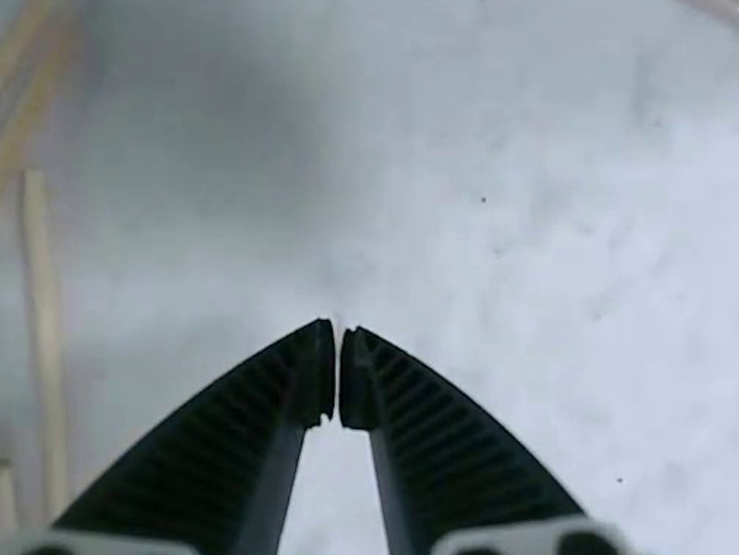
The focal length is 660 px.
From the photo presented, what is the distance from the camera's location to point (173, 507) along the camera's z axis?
8.4cm

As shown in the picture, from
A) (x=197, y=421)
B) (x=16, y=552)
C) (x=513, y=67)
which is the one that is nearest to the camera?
(x=16, y=552)

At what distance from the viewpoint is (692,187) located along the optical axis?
0.501 feet

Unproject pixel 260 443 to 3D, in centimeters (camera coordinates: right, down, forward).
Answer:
(-1.6, 2.4, 9.6)

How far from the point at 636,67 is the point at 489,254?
0.171 feet

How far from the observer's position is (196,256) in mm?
155

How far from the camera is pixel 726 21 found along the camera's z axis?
14.5 cm

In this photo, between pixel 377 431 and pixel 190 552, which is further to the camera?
pixel 377 431

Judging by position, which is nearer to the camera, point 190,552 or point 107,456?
point 190,552

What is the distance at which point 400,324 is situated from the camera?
0.159 m

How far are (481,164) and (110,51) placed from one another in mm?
88

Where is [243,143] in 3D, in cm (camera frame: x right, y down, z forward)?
(-2.9, -3.1, 15.1)

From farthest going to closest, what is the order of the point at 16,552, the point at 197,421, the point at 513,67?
the point at 513,67, the point at 197,421, the point at 16,552

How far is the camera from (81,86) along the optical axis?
0.148 metres

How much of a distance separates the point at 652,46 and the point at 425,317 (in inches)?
3.11

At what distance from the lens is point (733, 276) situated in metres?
0.157

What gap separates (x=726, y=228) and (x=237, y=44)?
119mm

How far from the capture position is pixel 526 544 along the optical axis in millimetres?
76

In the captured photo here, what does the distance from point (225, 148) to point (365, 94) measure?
34 millimetres

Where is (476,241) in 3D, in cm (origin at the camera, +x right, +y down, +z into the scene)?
(2.5, -0.8, 15.5)

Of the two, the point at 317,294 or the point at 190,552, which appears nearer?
the point at 190,552

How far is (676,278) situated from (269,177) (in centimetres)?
9.8

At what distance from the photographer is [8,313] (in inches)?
6.20
